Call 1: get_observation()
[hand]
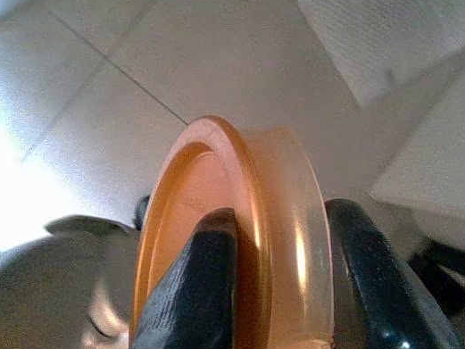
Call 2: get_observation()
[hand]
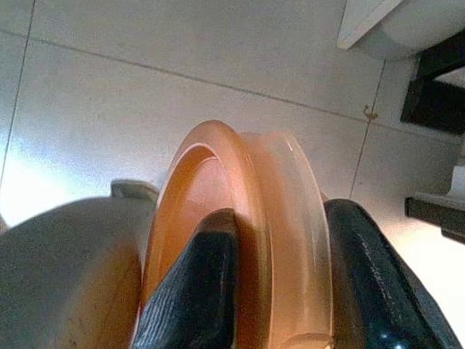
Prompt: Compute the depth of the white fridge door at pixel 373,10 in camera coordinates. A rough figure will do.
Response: Somewhere near 478 mm.

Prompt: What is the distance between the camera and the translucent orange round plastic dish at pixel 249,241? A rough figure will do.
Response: It's 84 mm away.

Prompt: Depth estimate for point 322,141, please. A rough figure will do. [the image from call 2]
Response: Roughly 653 mm.

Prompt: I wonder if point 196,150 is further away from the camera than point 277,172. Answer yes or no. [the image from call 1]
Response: Yes.

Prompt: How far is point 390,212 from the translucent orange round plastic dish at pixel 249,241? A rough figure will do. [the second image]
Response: It's about 653 mm.

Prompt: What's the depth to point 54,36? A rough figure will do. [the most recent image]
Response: About 632 mm.

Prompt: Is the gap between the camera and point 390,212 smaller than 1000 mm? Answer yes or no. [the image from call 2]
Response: Yes.

